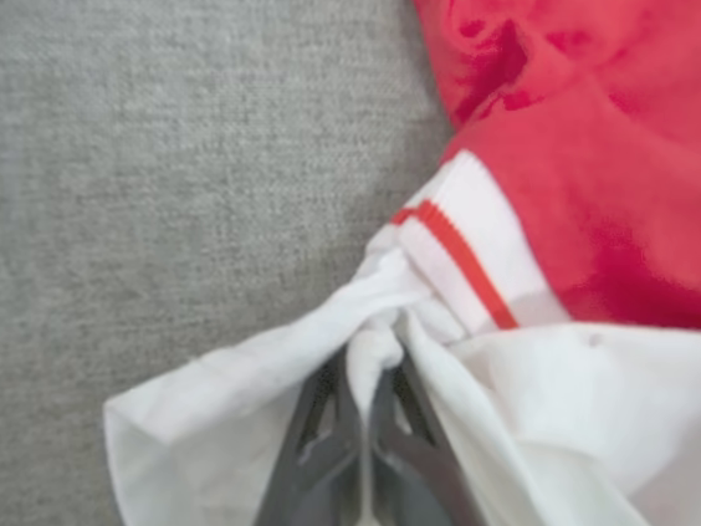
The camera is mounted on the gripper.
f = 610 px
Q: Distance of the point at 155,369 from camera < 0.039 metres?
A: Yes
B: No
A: B: No
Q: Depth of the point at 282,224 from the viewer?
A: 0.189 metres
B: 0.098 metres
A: B: 0.098 metres
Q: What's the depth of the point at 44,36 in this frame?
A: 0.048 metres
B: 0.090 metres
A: B: 0.090 metres
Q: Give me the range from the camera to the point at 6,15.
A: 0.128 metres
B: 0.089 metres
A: B: 0.089 metres
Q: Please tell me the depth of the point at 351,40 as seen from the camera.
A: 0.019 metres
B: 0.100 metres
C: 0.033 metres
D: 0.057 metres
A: B: 0.100 metres
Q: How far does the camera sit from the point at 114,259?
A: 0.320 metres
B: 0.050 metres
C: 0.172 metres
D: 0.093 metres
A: D: 0.093 metres
